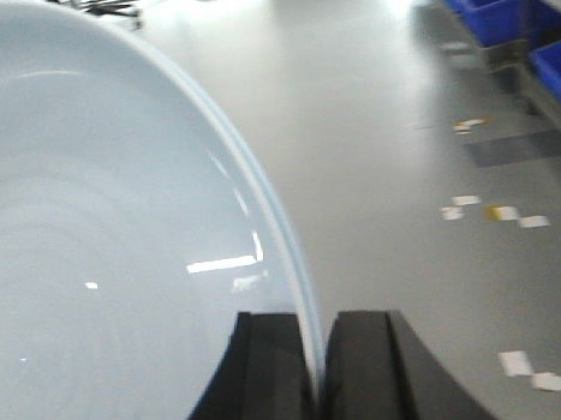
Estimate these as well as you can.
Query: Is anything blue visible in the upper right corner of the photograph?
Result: Yes, there is.
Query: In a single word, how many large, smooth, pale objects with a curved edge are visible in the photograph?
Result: One
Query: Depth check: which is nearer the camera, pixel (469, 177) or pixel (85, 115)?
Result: pixel (85, 115)
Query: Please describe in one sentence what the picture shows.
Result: A large, glossy, pale object with a curved edge fills the left side of the view, with dark gripper parts at the bottom and, behind it, a blurred grey surface bearing small white and yellow patches, with blue objects in the upper right corner.
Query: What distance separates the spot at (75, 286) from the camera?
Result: 17 cm
